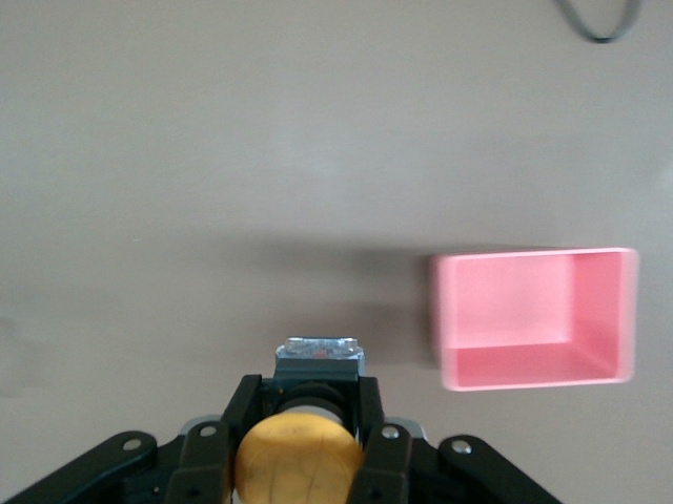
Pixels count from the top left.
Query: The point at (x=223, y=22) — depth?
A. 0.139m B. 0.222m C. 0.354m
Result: C
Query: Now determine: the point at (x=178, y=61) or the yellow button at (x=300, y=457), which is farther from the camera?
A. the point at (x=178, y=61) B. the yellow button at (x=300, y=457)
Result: A
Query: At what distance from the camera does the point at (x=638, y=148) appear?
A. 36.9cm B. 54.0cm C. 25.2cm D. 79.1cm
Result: A
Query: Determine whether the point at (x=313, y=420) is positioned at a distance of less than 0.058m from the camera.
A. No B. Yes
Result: A
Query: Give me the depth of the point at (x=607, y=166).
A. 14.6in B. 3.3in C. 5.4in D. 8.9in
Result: A
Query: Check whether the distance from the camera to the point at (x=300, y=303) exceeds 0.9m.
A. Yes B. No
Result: B
